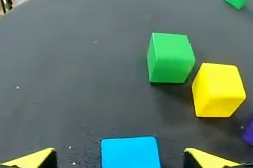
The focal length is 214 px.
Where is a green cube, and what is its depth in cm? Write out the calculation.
Position in the image: (171, 55)
Opposite edges: (170, 33), (170, 84)
Apparent span = 84 − 33 = 51 px
Physical span ≈ 4.0 cm
Distance = focal length × physical span ÷ apparent span = 214 × 4.0 ÷ 51 = 16.8 cm
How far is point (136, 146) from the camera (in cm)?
10.6
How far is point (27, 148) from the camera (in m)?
0.129
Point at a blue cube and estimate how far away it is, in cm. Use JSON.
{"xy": [130, 166], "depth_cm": 9.9}
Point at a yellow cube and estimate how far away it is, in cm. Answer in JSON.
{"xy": [218, 88], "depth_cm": 13.5}
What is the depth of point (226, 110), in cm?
14.7
